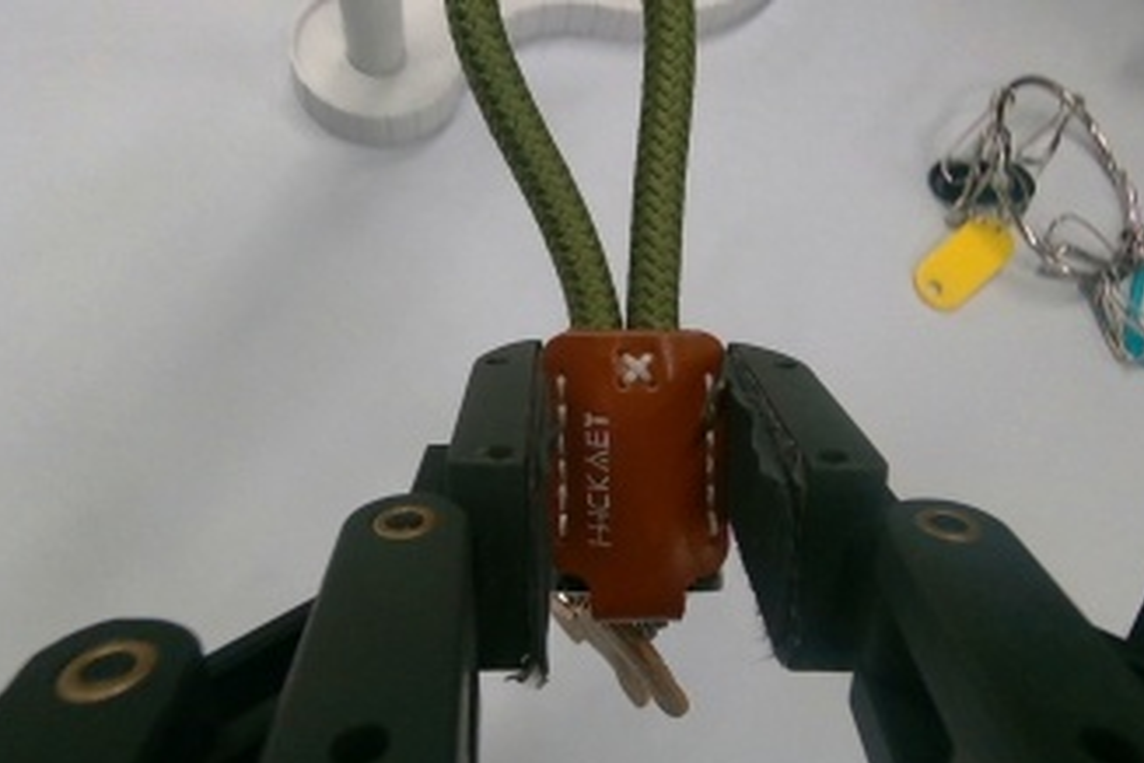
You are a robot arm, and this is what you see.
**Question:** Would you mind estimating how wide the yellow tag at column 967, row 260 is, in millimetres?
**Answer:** 22

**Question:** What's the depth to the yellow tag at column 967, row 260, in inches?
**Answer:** 11.6

